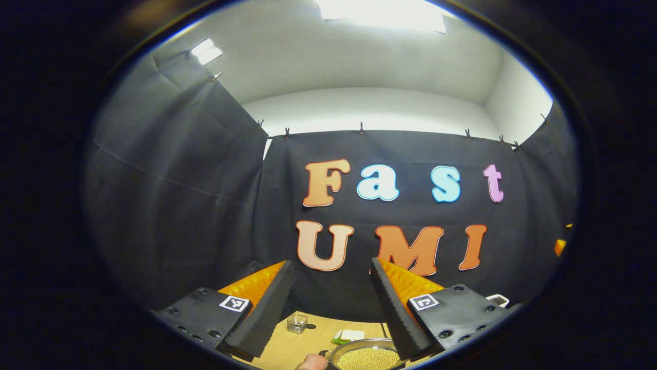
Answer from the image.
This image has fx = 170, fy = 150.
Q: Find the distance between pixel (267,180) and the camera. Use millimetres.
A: The depth is 766 mm.
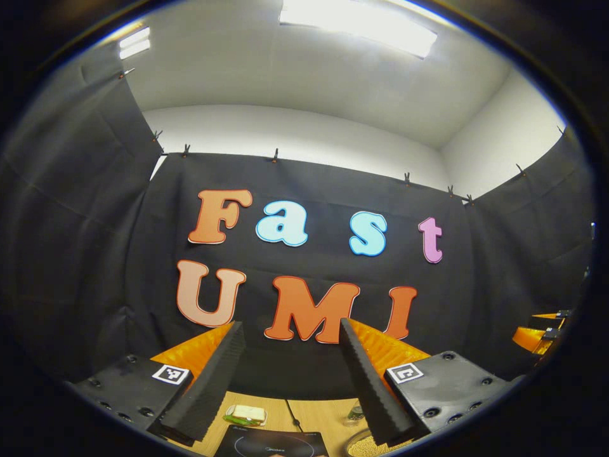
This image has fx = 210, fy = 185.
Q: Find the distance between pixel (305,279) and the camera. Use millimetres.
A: The depth is 721 mm.
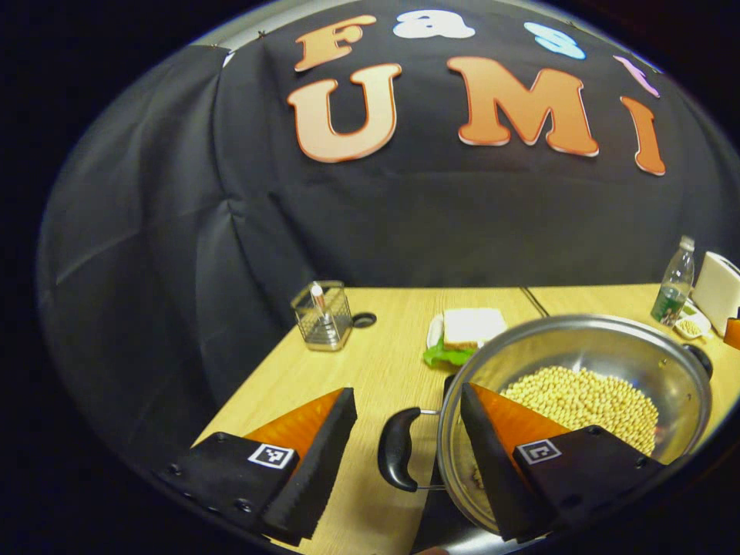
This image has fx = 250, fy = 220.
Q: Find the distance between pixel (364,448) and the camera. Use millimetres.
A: The depth is 239 mm.
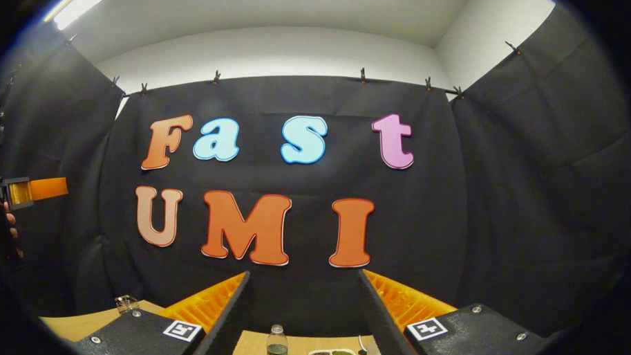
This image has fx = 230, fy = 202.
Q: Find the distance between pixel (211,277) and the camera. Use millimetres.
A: The depth is 783 mm.
